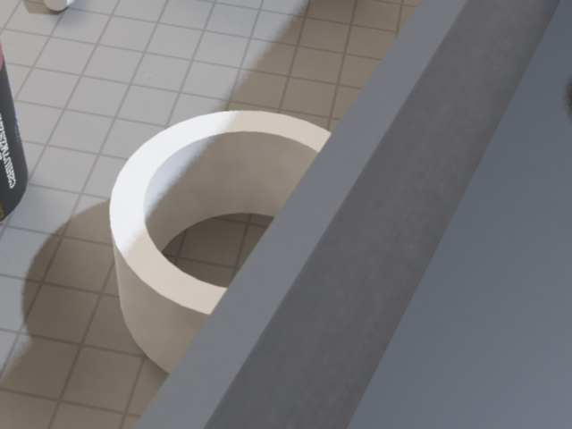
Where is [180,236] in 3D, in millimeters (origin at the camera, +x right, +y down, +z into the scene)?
(-43, 9, 388)

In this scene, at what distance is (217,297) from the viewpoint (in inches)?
12.19

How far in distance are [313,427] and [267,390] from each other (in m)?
0.08

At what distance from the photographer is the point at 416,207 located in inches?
10.93

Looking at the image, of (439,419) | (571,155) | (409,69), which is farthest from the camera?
(571,155)

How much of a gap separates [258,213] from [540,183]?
12.6 cm

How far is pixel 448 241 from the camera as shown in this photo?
1.281 feet

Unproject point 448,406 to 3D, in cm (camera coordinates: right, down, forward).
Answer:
(5.9, 6.9, 34.0)

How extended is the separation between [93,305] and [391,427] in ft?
0.40

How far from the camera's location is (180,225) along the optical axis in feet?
1.27

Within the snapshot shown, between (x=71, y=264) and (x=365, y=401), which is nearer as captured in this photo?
(x=365, y=401)

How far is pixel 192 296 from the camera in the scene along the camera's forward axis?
309mm

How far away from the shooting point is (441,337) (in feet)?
1.18

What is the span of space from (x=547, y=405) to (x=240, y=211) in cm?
14.5

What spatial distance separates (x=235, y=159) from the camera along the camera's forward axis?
0.37 m

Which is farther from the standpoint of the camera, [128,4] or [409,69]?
[128,4]

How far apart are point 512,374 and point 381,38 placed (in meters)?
0.20

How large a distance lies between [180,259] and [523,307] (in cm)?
13.7

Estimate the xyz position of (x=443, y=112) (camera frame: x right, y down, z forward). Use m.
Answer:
(0.043, -0.028, 0.255)

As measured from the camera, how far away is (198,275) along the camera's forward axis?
0.38 metres

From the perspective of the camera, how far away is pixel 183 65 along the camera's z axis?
18.02 inches

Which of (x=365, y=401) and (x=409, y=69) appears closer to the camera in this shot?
(x=409, y=69)

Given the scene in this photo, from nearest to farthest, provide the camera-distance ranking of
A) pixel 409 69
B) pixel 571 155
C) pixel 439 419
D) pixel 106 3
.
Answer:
1. pixel 409 69
2. pixel 439 419
3. pixel 571 155
4. pixel 106 3
